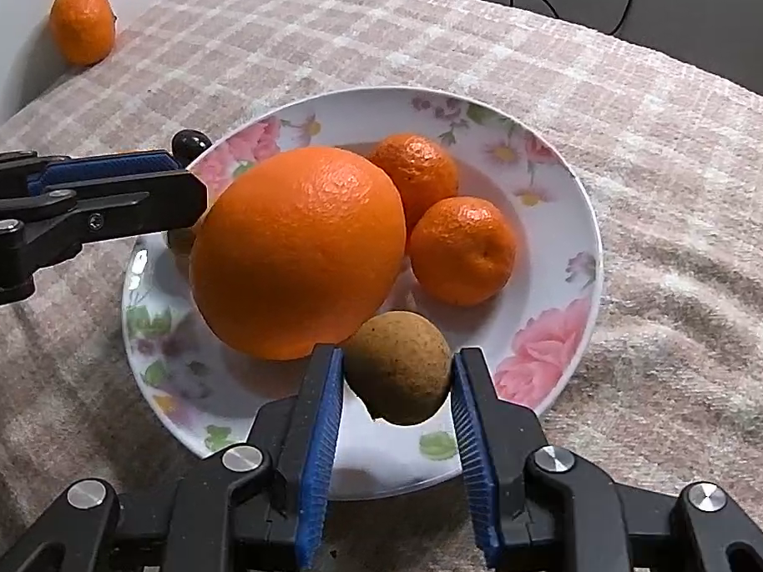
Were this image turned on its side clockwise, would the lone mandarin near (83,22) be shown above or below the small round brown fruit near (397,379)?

above

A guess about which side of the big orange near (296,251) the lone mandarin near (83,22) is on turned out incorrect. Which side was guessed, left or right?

right

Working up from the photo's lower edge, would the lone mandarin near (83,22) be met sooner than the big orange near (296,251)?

no

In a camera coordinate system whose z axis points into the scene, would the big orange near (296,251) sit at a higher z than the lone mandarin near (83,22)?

no

